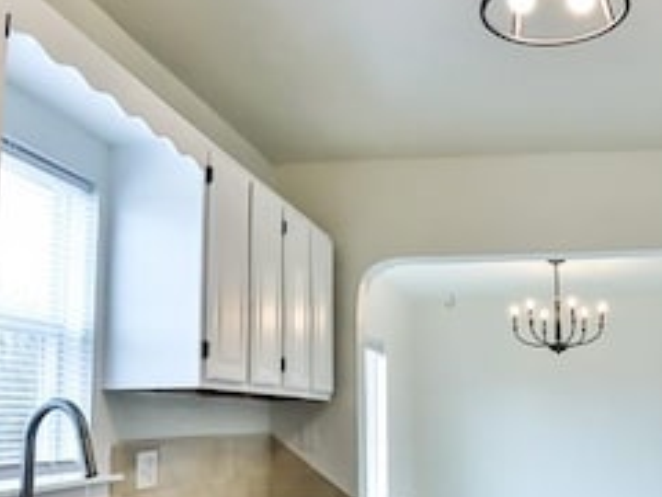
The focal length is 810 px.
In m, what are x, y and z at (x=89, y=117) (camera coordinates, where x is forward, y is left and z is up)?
(2.72, 0.68, 0.37)

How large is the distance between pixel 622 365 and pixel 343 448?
446 cm

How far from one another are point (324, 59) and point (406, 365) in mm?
5060

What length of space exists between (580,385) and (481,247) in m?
4.16

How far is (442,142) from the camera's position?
3.91 meters

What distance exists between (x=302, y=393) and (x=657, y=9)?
209 centimetres

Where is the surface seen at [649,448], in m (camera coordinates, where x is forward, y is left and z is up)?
(7.27, -3.06, -1.92)

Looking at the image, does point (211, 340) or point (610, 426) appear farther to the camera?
point (610, 426)

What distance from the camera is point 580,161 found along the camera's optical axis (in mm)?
3953

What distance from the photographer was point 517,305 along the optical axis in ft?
24.7

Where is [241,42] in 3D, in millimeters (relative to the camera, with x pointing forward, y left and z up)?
(3077, 274, 699)

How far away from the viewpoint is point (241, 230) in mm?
3135

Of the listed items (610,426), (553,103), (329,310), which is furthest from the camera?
(610,426)

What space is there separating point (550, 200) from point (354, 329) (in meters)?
1.17

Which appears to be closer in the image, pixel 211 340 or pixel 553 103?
pixel 211 340

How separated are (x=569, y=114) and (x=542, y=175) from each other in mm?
559

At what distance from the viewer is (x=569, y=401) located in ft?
24.8

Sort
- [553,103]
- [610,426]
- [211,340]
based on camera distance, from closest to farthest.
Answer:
[211,340], [553,103], [610,426]

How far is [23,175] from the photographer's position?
2.63 m

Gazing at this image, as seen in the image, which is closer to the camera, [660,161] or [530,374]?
[660,161]

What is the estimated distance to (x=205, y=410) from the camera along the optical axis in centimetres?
344

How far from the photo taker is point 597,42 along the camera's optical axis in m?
2.83

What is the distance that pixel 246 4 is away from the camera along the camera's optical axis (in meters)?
2.80
